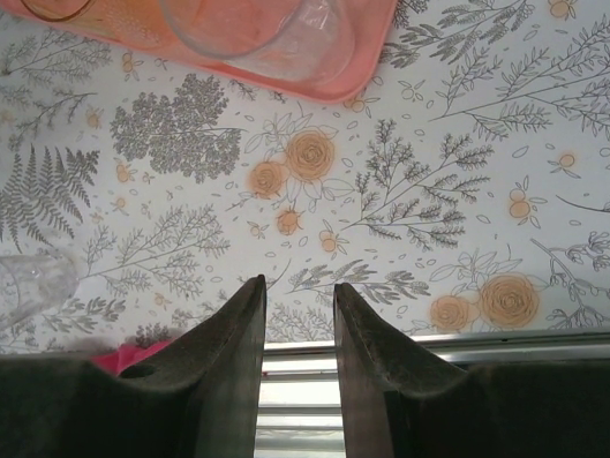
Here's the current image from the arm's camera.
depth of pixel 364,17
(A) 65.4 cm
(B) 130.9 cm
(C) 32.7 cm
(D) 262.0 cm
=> C
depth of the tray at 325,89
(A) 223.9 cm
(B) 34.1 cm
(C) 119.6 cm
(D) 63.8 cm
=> B
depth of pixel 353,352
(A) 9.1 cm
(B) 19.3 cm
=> A
